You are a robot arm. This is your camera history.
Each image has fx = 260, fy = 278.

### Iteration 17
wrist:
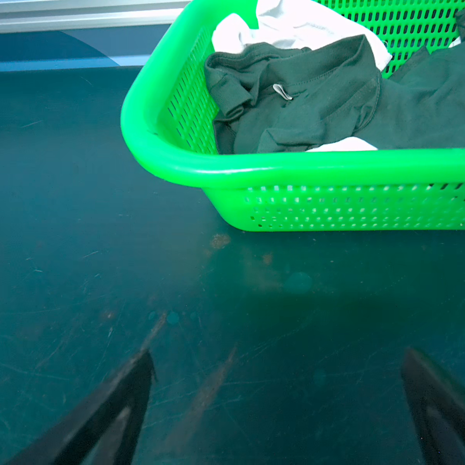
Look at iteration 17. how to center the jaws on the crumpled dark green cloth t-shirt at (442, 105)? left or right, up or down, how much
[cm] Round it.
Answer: right: 14 / up: 7

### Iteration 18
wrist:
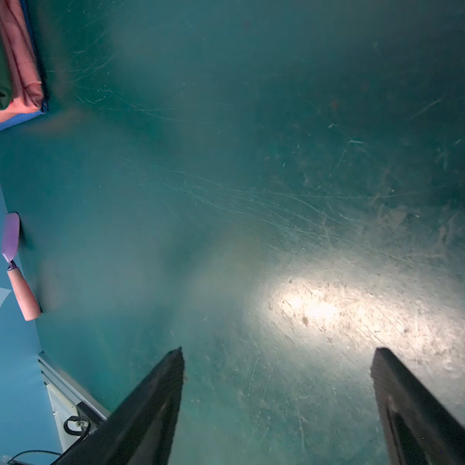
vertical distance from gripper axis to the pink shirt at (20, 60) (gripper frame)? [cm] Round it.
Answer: up: 11
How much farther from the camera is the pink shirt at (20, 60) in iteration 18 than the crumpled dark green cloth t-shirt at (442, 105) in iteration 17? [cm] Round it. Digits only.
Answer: 9
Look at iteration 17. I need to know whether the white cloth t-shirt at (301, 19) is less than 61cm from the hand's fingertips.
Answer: yes
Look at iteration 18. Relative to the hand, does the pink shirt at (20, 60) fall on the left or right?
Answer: left
